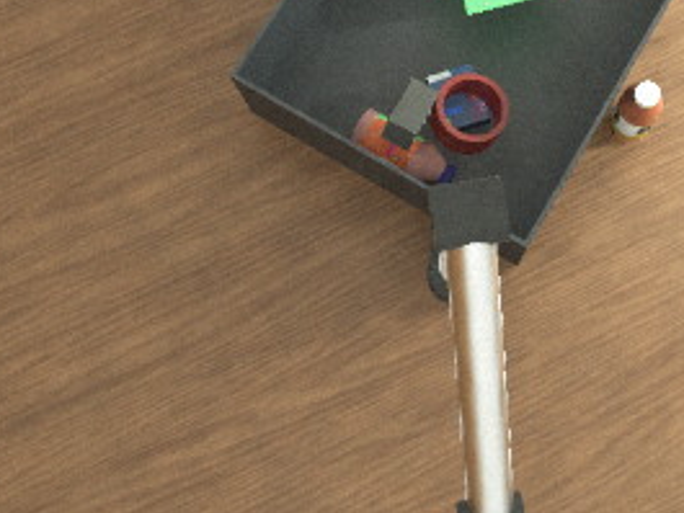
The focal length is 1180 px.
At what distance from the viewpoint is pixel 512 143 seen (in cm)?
153.4

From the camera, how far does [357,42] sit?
61.76 inches

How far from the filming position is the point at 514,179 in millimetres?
1527

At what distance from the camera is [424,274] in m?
1.523

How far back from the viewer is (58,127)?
62.51 inches

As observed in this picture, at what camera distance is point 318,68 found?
5.145ft

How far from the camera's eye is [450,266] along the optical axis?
929mm
